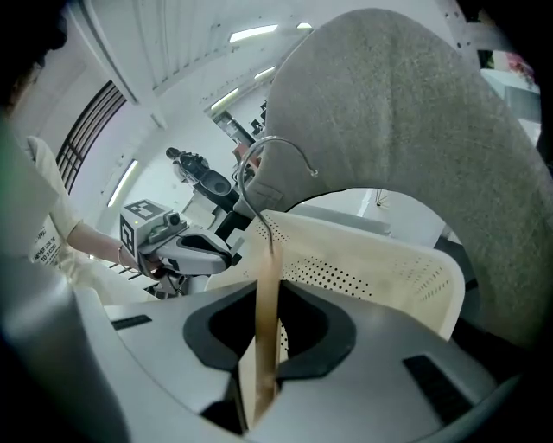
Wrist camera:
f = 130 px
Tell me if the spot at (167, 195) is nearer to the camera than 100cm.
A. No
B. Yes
A
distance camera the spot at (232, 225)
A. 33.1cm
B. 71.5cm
A
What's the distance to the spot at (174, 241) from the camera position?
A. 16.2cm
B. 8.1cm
A
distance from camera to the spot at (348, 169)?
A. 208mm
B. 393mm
A
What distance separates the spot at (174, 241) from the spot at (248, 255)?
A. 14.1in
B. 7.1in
B
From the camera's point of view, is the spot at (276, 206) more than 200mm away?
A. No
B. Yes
B
